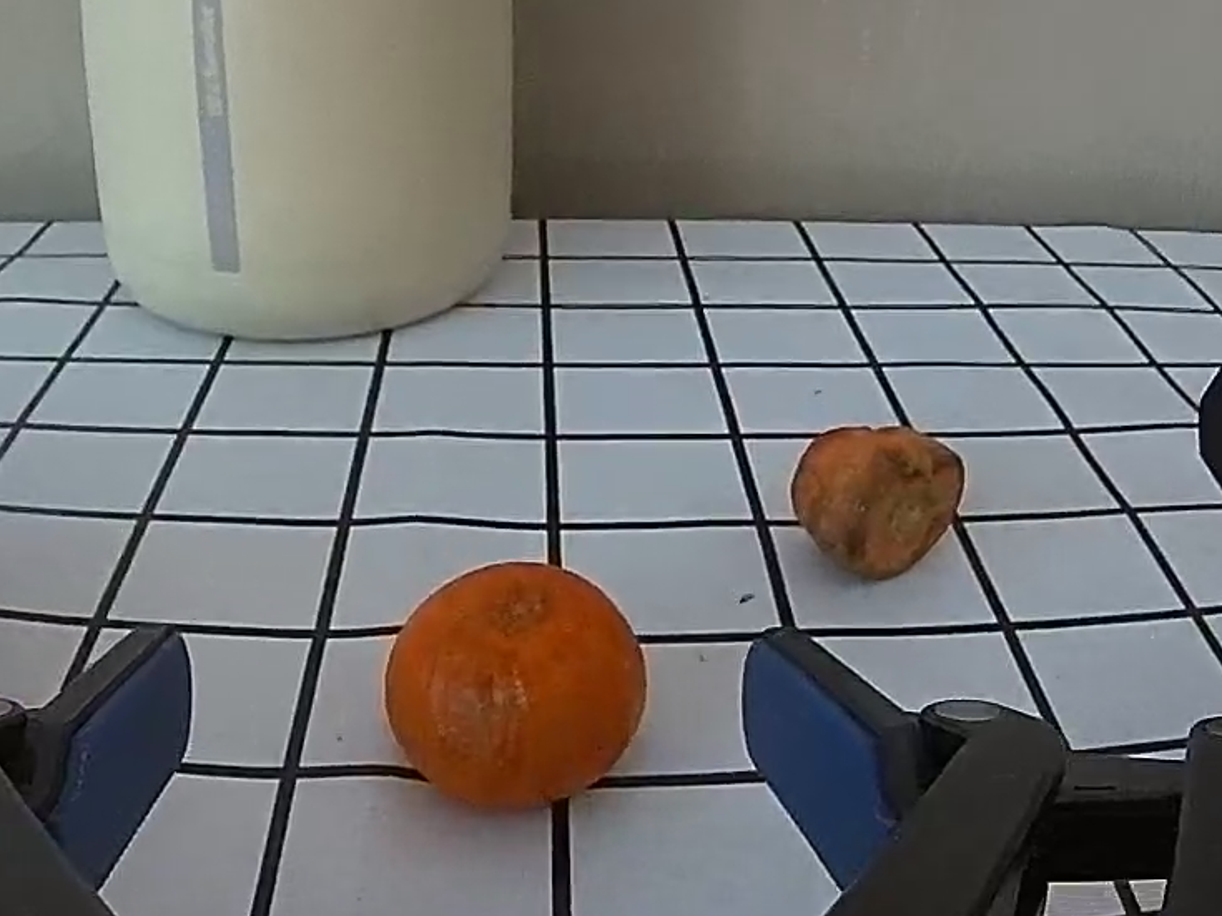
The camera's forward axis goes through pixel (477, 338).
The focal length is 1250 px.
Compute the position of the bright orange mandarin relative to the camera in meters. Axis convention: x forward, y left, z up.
(0.187, -0.007, -0.051)
